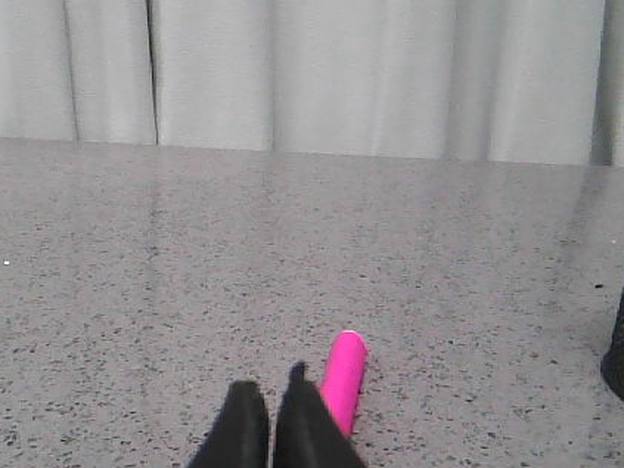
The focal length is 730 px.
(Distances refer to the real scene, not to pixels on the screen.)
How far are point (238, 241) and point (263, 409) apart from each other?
1.137ft

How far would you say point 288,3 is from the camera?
625mm

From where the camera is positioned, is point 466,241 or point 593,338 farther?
point 466,241

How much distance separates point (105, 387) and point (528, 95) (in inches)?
19.30

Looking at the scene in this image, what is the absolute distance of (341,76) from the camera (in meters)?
0.643

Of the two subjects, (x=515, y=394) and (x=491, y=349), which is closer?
(x=515, y=394)

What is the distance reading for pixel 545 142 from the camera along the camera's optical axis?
67.3cm

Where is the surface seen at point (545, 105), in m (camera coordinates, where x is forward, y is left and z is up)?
(0.660, -0.206, 0.114)

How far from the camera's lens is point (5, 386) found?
286 millimetres

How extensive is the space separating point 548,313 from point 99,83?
424 millimetres

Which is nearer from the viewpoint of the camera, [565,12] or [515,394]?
[515,394]

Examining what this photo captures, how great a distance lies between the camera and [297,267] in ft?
1.358

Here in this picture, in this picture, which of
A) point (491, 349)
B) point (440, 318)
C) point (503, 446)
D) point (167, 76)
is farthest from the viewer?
point (167, 76)

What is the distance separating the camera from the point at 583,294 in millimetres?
409

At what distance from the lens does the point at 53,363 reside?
0.303m

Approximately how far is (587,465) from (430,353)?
0.085 m

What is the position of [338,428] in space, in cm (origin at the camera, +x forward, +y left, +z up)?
(9.7, -0.3, -2.6)

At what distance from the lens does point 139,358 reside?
313 millimetres

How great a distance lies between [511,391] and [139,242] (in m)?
0.231

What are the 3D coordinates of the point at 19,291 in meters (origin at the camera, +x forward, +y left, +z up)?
(0.362, 0.148, -0.029)

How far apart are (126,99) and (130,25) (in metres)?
0.063

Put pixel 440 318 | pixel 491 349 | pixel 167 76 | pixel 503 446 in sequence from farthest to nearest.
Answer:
pixel 167 76 → pixel 440 318 → pixel 491 349 → pixel 503 446

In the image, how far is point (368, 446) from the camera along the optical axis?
10.58 inches
